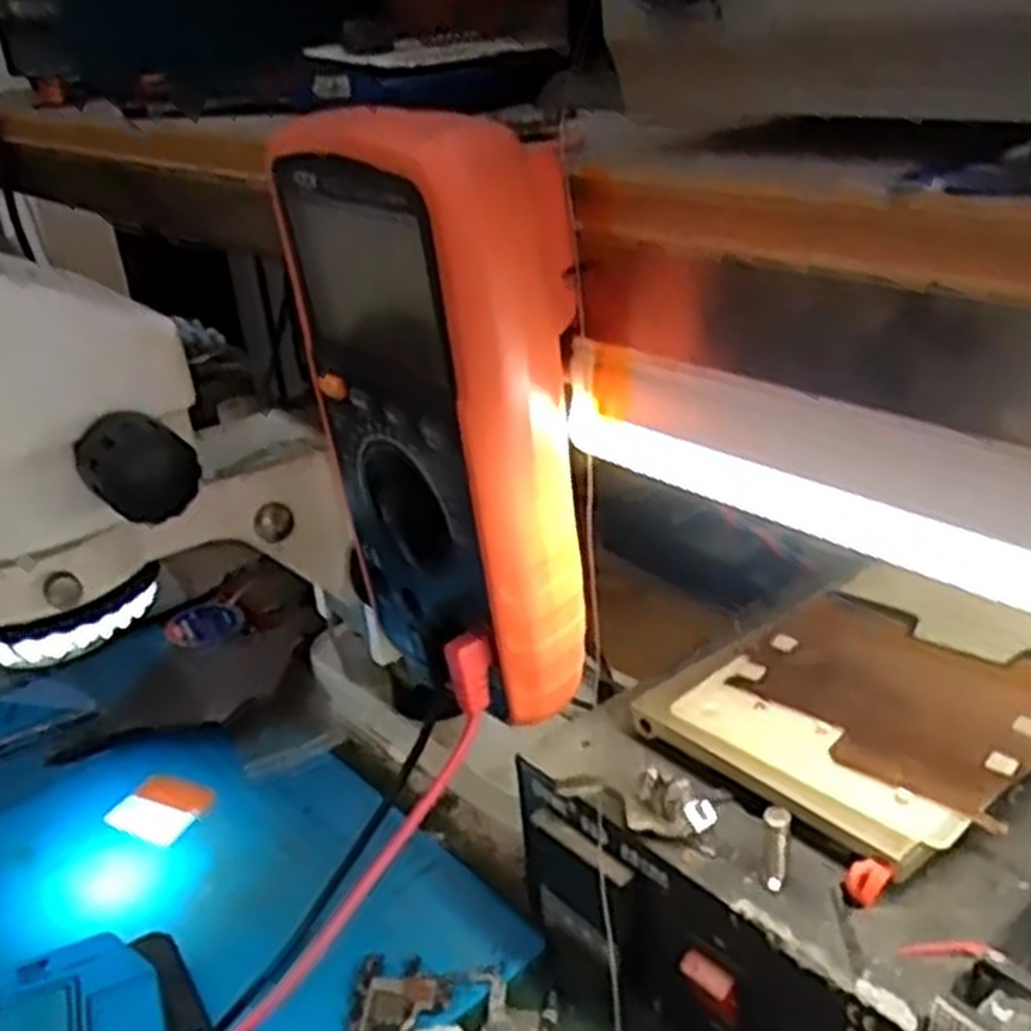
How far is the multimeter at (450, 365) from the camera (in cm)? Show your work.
Edges: (405, 111), (507, 722)
Physical size ≈ 18.1 cm
Size in the image = √((507 − 405)² + (722 − 111)²) = 619 px
Focal length ≈ 1090 px
Depth = focal length × physical size ÷ size in the image = 1090 × 18.1 ÷ 619 = 31.9 cm
